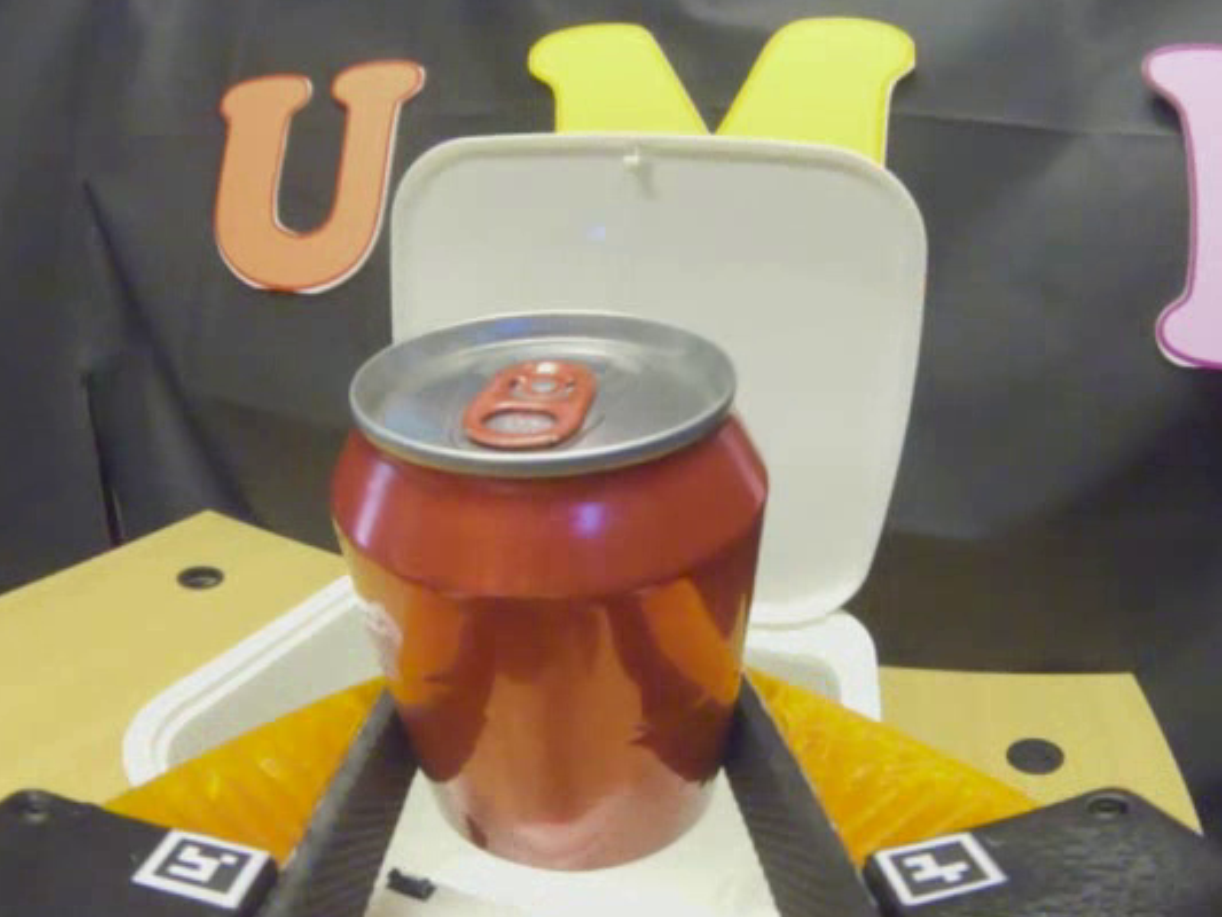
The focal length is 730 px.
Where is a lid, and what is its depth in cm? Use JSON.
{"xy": [523, 397], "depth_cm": 9.5}
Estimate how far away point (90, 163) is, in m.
0.90
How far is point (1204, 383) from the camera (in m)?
0.43
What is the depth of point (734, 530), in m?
0.09
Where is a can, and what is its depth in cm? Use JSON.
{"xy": [553, 489], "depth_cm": 8.3}
